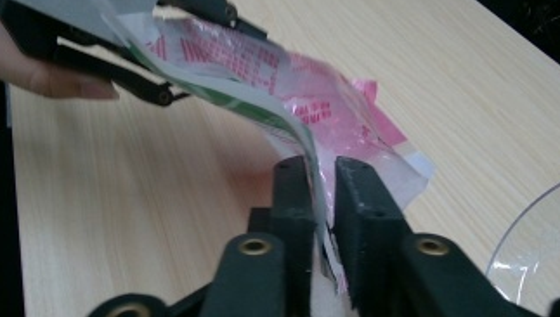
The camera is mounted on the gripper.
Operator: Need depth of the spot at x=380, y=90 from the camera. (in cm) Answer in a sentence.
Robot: The depth of the spot at x=380, y=90 is 37.5 centimeters.
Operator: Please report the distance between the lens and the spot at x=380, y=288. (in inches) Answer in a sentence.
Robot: In this image, the depth of the spot at x=380, y=288 is roughly 3.1 inches.
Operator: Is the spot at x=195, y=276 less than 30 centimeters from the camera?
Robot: yes
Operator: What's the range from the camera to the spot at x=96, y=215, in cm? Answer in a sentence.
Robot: The spot at x=96, y=215 has a depth from the camera of 24.2 centimeters.
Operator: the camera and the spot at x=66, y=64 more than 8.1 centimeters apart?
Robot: yes
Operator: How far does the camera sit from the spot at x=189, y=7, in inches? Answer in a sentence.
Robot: The range from the camera to the spot at x=189, y=7 is 7.5 inches.
